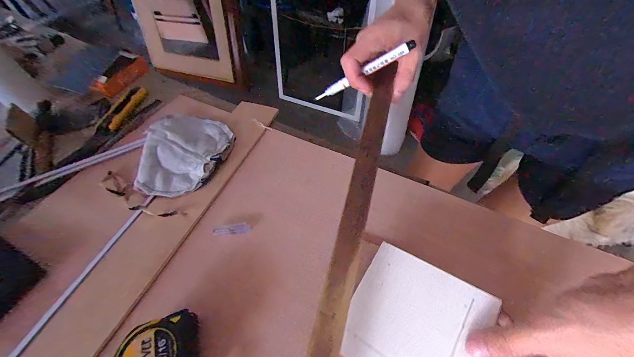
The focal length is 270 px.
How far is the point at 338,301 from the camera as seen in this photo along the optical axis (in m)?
0.230

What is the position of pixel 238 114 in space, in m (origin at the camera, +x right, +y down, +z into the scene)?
(-0.134, -0.108, 0.463)

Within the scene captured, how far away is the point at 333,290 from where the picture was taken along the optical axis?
233 mm

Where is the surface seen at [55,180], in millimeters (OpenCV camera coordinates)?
(-390, 3, 407)

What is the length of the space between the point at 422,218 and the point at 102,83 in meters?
0.594

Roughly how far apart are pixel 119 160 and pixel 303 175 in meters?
0.296

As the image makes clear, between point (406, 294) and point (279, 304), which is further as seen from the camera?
point (279, 304)

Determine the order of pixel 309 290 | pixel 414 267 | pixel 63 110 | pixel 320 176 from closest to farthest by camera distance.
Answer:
pixel 414 267
pixel 309 290
pixel 320 176
pixel 63 110

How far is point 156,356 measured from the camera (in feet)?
0.778

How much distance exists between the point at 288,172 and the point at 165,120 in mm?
230

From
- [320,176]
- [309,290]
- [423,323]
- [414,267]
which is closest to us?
[423,323]

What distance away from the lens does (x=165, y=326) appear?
0.254 meters

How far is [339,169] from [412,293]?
0.185m

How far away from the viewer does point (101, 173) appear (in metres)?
0.421

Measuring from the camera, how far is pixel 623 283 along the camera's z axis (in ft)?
0.595

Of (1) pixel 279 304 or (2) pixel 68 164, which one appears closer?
(1) pixel 279 304

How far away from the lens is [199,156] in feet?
1.287

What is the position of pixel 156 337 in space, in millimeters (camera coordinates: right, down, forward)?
(-146, 144, 247)

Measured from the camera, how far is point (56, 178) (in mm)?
410

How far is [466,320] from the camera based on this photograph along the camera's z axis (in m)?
0.233

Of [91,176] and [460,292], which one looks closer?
[460,292]

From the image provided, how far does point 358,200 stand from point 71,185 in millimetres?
433

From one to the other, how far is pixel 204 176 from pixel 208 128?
0.314ft
